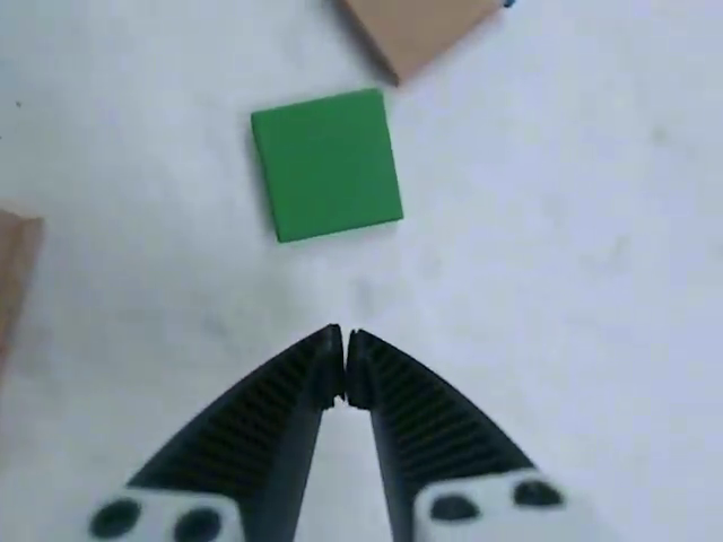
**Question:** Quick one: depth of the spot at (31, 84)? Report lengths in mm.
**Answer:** It's 141mm away.

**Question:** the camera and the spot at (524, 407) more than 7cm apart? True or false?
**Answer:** True.

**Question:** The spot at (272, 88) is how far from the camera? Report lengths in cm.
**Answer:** 14.4cm.

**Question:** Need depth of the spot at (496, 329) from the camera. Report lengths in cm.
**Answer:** It's roughly 15.7cm from the lens.

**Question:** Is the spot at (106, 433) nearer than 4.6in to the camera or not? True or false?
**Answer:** False.

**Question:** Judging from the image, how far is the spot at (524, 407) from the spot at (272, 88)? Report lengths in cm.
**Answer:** Just about 12.2cm.

